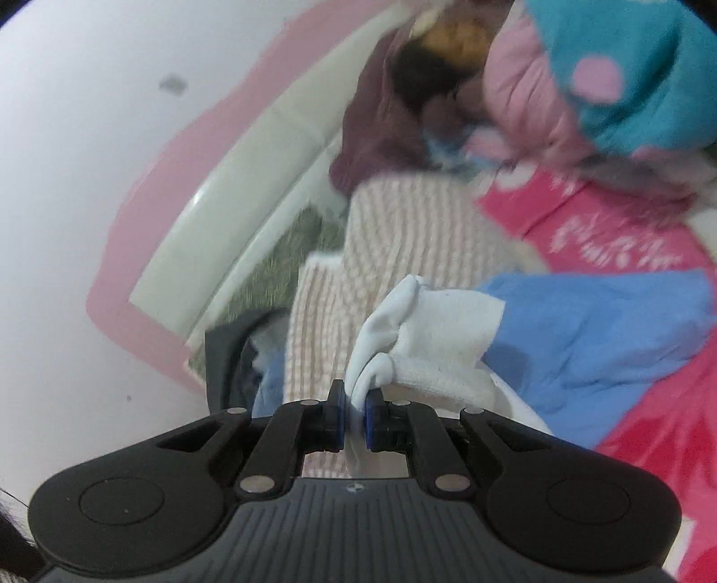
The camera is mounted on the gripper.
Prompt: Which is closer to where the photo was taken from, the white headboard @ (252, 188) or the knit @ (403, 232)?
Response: the knit

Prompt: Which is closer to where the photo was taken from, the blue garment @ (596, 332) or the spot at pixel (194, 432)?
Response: the spot at pixel (194, 432)

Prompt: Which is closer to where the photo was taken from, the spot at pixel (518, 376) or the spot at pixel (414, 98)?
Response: the spot at pixel (518, 376)

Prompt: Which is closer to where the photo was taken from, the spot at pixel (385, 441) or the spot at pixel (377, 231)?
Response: the spot at pixel (385, 441)

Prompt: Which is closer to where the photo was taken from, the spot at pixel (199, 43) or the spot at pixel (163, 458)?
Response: the spot at pixel (163, 458)

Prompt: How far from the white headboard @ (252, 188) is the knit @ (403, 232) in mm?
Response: 587 mm

